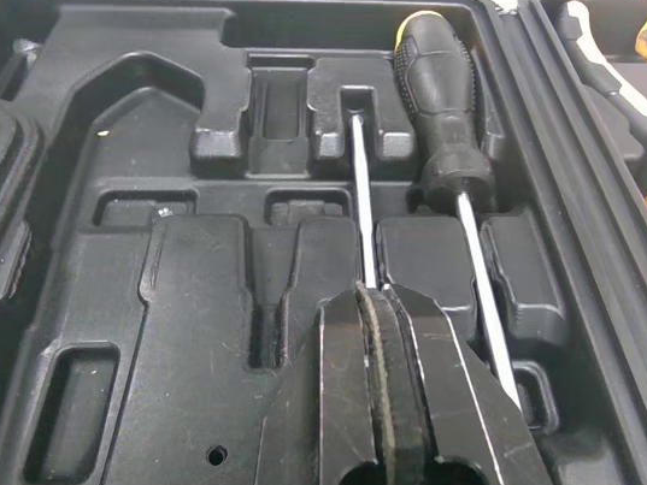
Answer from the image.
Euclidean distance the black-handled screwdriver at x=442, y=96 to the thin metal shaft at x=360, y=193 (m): 0.043
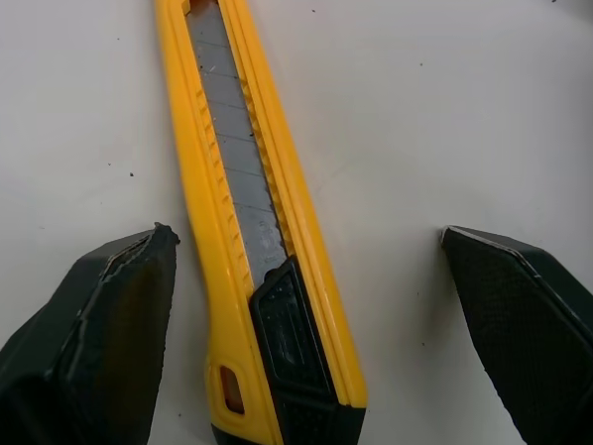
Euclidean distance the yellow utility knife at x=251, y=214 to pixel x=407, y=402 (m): 0.057
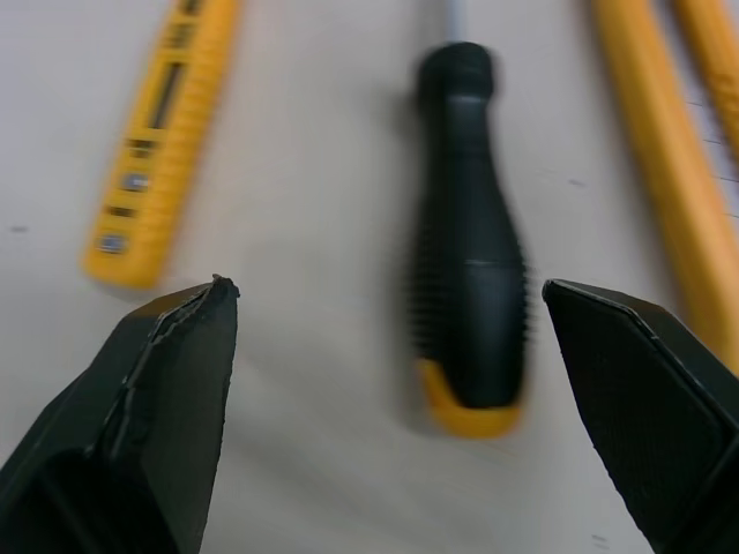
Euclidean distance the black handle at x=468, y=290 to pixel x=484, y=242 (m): 0.011
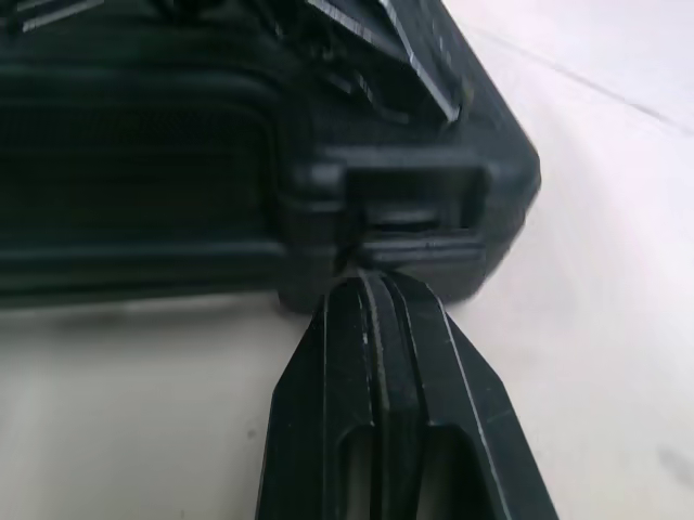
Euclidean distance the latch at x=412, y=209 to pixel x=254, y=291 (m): 0.041
